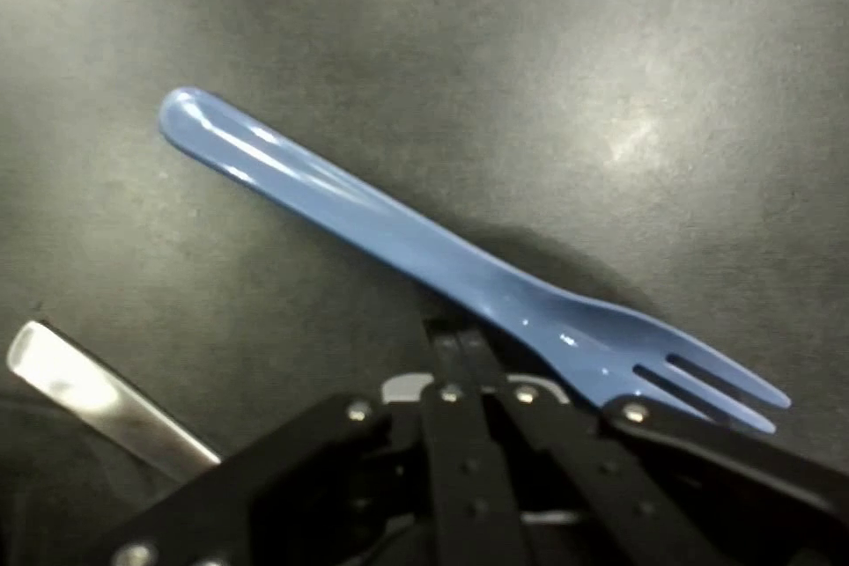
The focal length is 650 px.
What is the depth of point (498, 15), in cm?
17.3
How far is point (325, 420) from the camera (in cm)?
11.5
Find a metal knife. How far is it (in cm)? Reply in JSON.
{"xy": [106, 399], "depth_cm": 19.6}
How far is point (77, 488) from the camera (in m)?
0.202
